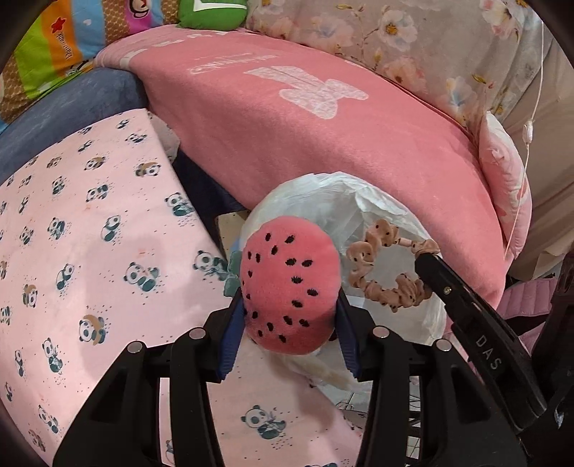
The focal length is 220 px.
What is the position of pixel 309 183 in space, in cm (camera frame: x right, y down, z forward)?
(2.5, -5.8, 25.1)

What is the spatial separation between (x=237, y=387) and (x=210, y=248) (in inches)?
5.12

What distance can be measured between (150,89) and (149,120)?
25.7cm

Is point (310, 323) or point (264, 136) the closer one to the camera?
point (310, 323)

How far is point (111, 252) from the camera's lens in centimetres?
17.0

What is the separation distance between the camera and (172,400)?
43 mm

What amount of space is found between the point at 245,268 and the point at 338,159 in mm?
253

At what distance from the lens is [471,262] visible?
0.892 ft

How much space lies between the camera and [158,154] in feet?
0.826

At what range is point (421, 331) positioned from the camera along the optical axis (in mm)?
206

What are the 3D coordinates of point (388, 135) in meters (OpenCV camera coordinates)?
(0.191, -0.186, 0.361)

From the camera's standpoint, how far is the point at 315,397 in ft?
0.506

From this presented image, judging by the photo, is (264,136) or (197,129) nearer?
(264,136)

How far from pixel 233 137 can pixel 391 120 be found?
13.52 inches

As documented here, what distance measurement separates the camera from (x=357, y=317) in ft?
0.288

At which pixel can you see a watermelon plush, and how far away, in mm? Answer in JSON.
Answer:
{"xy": [288, 283], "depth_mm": 98}

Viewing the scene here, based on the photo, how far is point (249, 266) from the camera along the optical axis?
0.110 metres

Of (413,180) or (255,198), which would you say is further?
(255,198)
